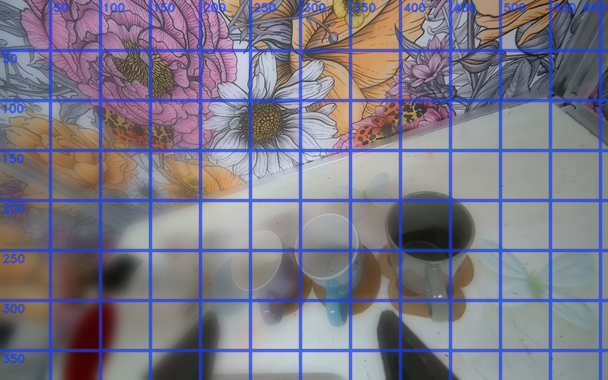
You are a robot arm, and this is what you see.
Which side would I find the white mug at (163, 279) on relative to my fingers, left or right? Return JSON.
{"value": "left"}
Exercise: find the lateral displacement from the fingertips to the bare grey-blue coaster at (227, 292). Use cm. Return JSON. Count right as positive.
{"right_cm": -13.4}
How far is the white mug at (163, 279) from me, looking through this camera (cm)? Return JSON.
{"value_cm": 36.6}
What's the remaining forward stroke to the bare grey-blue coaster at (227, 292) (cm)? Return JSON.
{"value_cm": 23.7}
